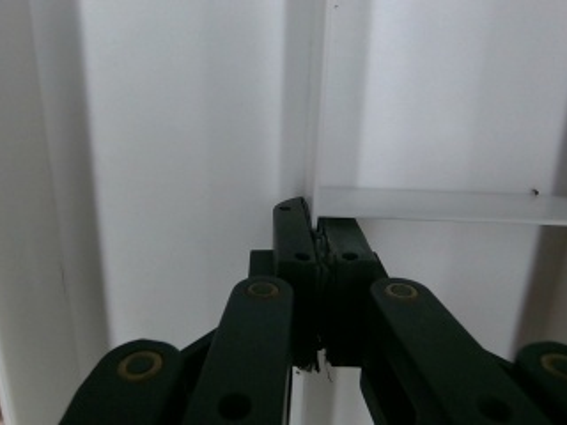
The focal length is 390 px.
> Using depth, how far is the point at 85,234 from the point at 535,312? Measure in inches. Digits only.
8.2
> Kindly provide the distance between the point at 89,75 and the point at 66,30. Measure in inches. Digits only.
0.7
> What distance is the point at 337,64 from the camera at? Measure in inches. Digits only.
5.8
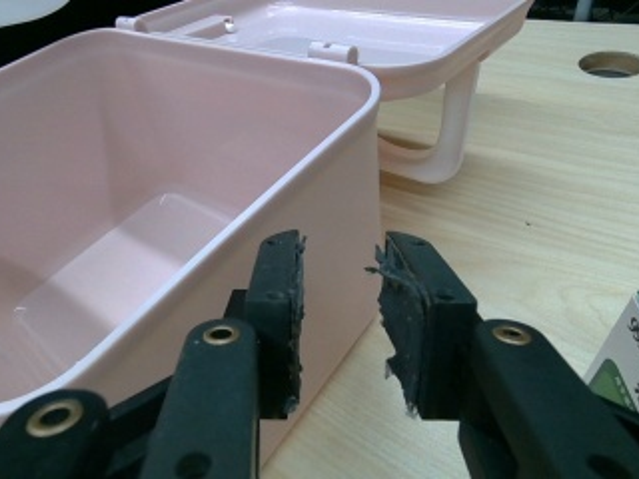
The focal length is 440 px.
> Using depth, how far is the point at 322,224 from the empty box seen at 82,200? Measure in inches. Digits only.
8.6
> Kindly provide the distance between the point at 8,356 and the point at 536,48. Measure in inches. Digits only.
19.3
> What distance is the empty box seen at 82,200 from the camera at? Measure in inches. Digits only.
11.4
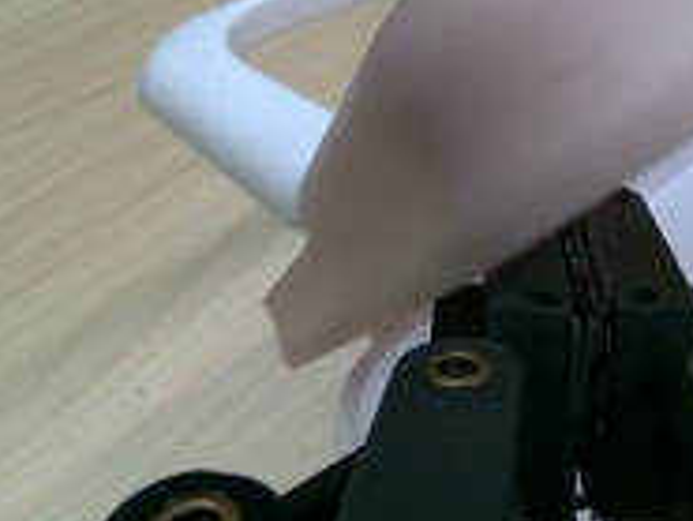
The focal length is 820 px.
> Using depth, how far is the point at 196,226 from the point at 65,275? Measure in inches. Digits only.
2.3
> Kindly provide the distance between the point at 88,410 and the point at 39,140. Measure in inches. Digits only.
5.9
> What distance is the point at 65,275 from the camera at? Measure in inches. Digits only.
14.9
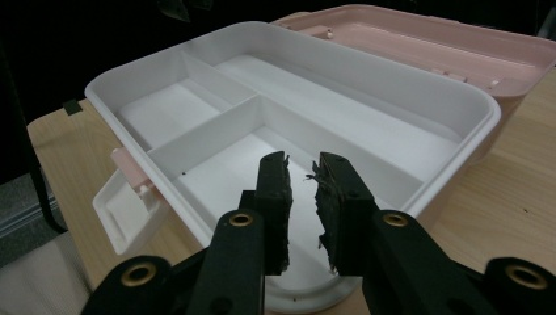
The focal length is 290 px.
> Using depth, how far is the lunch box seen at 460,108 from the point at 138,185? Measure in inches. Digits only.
6.7
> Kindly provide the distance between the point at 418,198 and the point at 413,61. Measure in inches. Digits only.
8.9
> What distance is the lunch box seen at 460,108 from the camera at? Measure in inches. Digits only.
6.1
